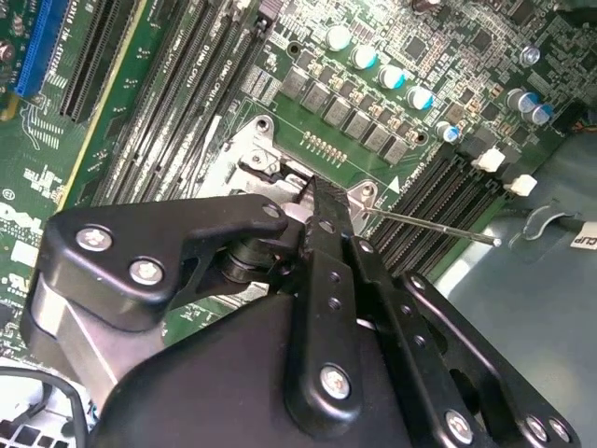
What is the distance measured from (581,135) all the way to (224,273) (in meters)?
0.165

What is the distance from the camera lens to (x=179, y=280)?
75 mm

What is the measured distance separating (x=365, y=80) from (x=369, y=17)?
0.023 metres

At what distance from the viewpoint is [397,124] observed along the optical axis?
16.0 centimetres

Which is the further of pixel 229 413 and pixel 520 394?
pixel 520 394

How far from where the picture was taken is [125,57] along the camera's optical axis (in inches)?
4.64

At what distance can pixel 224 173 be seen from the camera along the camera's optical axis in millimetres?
166

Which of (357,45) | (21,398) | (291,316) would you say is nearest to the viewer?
(291,316)

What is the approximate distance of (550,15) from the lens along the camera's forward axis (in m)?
0.145

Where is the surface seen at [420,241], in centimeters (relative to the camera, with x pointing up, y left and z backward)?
(-1.0, -6.2, -18.6)

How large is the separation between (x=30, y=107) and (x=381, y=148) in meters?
0.150

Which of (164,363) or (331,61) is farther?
(331,61)

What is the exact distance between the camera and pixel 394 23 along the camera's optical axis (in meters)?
0.144

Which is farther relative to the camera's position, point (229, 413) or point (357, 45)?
point (357, 45)

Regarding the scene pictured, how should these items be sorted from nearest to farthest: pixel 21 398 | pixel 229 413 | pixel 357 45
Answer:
pixel 229 413
pixel 357 45
pixel 21 398

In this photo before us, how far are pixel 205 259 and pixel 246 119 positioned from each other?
79mm

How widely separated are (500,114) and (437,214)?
5.2 cm

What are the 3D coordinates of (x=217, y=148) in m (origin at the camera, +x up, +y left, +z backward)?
(0.032, 0.035, -0.162)

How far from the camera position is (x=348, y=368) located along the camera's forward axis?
0.069 m

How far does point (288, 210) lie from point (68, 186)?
81mm

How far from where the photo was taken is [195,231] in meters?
0.089

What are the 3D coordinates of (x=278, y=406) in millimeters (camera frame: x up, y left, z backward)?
(-32, 3, -63)

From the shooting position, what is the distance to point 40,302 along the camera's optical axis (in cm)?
7.2
